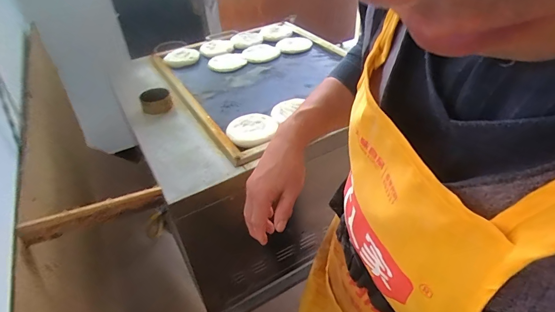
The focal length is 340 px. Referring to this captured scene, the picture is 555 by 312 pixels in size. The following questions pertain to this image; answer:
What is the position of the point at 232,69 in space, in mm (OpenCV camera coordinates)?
(-155, -298, 1184)

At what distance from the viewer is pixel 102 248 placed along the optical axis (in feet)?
3.309

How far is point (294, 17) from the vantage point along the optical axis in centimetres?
259.5

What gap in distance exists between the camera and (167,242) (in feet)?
4.243

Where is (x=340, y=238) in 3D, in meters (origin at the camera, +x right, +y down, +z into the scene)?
(0.077, 0.101, 0.419)

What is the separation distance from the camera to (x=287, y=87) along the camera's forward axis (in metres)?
1.067

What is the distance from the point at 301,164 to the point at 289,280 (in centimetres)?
77.6

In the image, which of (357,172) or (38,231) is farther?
(38,231)

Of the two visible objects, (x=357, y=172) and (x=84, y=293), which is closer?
(x=357, y=172)

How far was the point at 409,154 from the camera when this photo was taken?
234 mm

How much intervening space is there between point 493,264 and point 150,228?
3.873 feet

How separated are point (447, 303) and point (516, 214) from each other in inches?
3.57

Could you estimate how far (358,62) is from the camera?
516 mm

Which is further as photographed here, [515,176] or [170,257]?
[170,257]

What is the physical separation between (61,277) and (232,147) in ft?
1.843

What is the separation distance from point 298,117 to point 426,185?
0.934 feet

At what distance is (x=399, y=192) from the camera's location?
25.0 centimetres

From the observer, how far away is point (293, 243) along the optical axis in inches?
42.89

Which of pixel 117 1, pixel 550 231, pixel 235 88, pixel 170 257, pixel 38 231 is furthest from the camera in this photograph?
pixel 117 1

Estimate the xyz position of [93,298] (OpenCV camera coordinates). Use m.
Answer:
(-0.531, 0.410, 0.988)

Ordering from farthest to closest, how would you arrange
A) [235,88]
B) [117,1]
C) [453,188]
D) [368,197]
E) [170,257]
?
[117,1] > [170,257] > [235,88] > [368,197] > [453,188]

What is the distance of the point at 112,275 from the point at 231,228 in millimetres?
504

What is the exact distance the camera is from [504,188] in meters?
0.183
